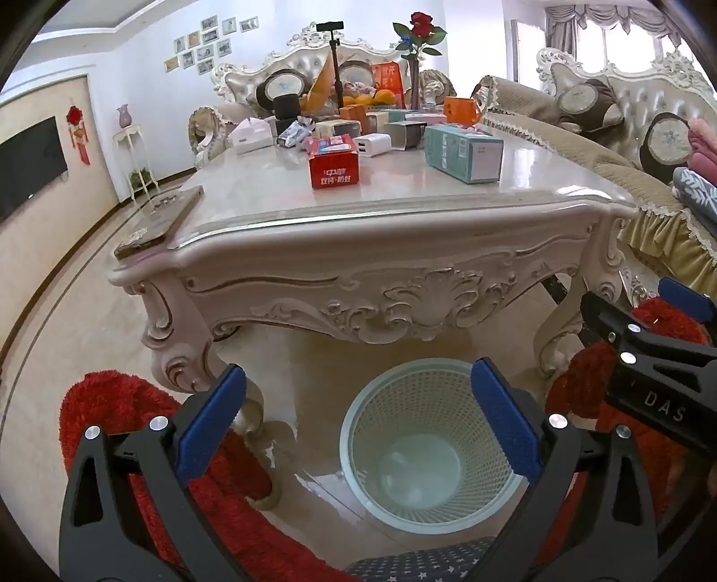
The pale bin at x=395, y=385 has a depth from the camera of three hundred eighty-eight millimetres.
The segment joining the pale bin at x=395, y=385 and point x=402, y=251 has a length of two hundred nineteen millimetres.
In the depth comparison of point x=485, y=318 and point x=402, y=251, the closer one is point x=402, y=251.
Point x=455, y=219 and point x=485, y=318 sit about two hundred four millimetres from each other.
